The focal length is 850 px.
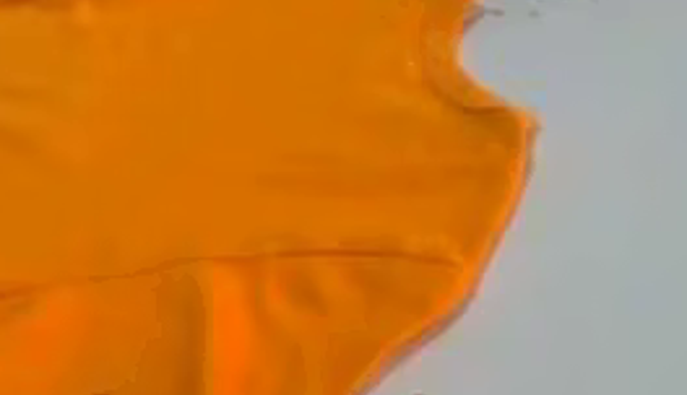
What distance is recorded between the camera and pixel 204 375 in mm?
260

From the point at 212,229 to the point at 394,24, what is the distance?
0.21 meters

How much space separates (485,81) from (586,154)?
7.9 cm

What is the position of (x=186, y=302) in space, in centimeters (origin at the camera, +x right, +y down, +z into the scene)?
(-5.5, 3.7, 29.2)

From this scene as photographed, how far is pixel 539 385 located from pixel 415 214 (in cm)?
9.4

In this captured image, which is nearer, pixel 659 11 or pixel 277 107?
pixel 277 107

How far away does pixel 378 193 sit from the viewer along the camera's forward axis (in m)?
0.34

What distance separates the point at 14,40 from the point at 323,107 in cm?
23.6

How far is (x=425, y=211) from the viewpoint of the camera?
1.087ft

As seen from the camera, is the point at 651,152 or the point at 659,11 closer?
the point at 651,152

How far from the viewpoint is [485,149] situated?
1.202 ft

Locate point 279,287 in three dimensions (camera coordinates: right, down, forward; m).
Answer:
(-0.023, 0.031, 0.298)

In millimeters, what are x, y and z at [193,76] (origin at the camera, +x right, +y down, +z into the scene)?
(-82, -65, 455)

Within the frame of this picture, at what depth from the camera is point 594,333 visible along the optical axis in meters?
0.27

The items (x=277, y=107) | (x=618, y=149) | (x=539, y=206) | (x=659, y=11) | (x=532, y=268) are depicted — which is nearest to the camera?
(x=532, y=268)

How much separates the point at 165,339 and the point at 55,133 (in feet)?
0.57

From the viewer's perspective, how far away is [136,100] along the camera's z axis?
1.432ft

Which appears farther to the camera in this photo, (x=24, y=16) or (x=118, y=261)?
(x=24, y=16)

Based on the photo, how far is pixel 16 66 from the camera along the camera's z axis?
48.5 cm

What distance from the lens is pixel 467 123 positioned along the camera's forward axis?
0.39m

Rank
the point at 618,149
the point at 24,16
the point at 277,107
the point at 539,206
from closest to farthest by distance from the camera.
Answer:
the point at 539,206 → the point at 618,149 → the point at 277,107 → the point at 24,16

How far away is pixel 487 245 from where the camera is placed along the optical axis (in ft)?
1.02

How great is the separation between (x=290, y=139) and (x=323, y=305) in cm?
12.0
